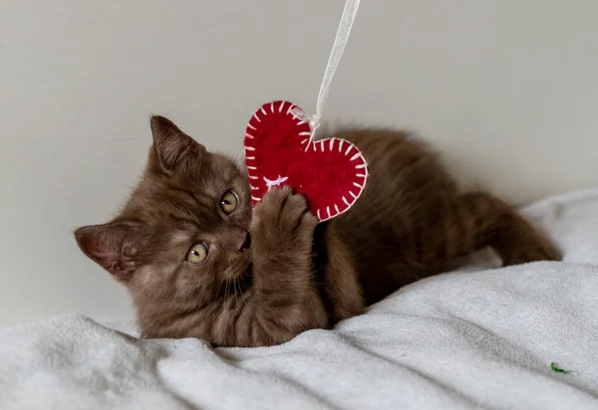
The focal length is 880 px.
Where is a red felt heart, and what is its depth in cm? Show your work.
Position in the image: (302, 160)
Edge pixels: (247, 126), (358, 196)
Apparent size = sqrt((358 - 247)^2 + (196 - 126)^2) = 131 px
Real size: about 7.3 cm
Distance = focal length * real size / apparent size = 880 * 7.3 / 131 = 49.0 cm
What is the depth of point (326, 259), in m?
0.528
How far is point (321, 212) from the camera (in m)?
0.484
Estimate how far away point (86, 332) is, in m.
0.472
